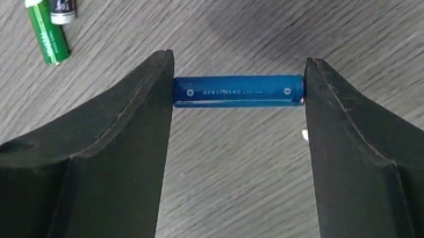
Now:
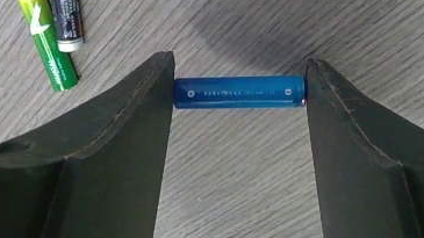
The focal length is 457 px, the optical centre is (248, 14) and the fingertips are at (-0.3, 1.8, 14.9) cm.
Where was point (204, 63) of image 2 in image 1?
[190, 36]
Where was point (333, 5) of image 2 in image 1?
out of view
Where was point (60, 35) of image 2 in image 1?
[54, 7]
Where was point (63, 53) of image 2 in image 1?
[55, 26]
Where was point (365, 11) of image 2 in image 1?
out of view
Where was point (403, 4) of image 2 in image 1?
out of view
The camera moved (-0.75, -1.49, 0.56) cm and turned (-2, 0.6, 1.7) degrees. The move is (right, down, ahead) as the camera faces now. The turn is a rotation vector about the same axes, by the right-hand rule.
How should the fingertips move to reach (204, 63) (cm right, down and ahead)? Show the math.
Match in image 1: (190, 36)
Lens distortion: small
Corrected for the turn = (190, 36) rotated by (2, -0.6, -1.7) degrees = (186, 22)
Shift in y = 22 - 63 = -41 px
Pixels from centre = 22 - 14 = 8 px
Depth = (focal length * move down - pixels from centre * move ahead) / shift = (457 * (-1.49) - 8 * 0.56) / (-41) = (-680.93 - 4.48) / (-41) = -685.41 / (-41) = 16.7 cm
Right of the camera = (x - centre x) * depth / focal length = (204 - 248) * 16.7 / 457 = -1.6 cm
Down from the camera = (y - centre y) * depth / focal length = (63 - 14) * 16.7 / 457 = 1.8 cm
From the fingertips = (right, down, depth) - fingertips = (-1.6, 1.8, 16.7) - (-0.3, 1.8, 14.9) = (-1.3, 0.0, 1.8) cm
Would the fingertips close on that exact spot? maybe
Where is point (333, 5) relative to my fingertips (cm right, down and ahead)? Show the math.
Match in image 1: out of view, so can't triangulate
Estimated depth ~ 14.2 cm
Right of the camera = (x - centre x) * depth / focal length = (333 - 248) * 14.2 / 457 = 2.6 cm
Down from the camera = (y - centre y) * depth / focal length = (5 - 14) * 14.2 / 457 = -0.3 cm
From the fingertips = (right, down, depth) - fingertips = (2.6, -0.3, 14.2) - (-0.3, 1.8, 14.9) = (2.9, -2.1, -0.7) cm
Would the fingertips close on that exact spot? no
